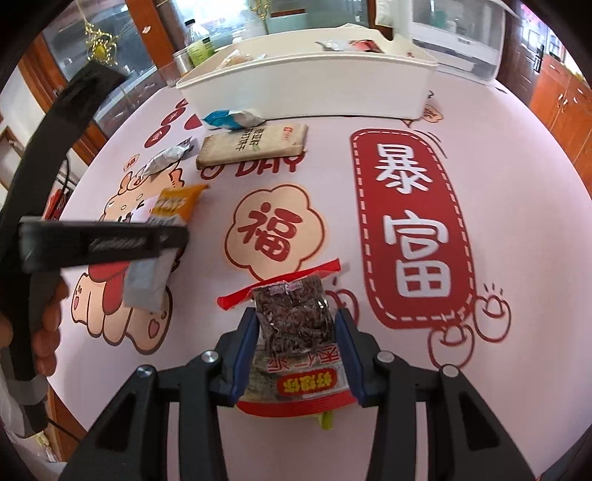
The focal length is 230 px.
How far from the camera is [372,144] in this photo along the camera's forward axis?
0.659 ft

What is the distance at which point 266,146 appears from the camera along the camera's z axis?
0.200 m

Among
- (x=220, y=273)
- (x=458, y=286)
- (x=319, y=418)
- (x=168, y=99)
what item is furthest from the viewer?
(x=168, y=99)

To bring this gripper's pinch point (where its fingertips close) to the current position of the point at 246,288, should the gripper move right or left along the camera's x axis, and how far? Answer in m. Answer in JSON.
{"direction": "left", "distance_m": 0.036}

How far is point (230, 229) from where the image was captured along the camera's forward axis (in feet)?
0.594

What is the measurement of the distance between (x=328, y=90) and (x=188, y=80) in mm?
161

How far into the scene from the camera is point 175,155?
232 mm

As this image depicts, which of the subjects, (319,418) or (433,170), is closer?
(319,418)

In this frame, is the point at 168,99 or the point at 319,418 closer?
the point at 319,418

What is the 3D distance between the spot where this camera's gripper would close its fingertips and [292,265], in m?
0.041

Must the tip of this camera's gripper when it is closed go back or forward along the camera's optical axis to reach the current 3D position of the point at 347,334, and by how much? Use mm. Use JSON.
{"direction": "back", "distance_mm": 41}

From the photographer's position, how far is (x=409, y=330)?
12.6cm

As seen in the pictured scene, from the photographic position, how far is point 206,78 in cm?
17.9

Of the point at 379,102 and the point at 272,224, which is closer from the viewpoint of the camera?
the point at 272,224

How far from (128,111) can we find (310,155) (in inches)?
63.99

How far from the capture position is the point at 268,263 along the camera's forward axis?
0.162 metres

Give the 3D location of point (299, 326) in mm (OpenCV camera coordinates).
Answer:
(1, 34, 105)

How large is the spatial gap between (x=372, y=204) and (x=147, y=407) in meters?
0.184

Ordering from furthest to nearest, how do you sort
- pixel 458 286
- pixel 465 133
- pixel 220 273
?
pixel 465 133 → pixel 220 273 → pixel 458 286

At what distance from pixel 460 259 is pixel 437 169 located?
0.312 ft

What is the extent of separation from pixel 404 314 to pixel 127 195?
0.346 meters

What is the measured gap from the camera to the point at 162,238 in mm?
143

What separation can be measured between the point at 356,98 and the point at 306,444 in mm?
312

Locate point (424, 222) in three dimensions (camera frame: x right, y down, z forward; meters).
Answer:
(0.100, -0.025, 0.156)

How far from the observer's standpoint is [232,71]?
176 millimetres

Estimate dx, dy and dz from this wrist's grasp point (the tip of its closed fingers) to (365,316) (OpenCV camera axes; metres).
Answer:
(0.042, 0.003, 0.006)

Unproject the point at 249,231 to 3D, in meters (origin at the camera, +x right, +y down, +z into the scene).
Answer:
(-0.038, -0.019, 0.177)
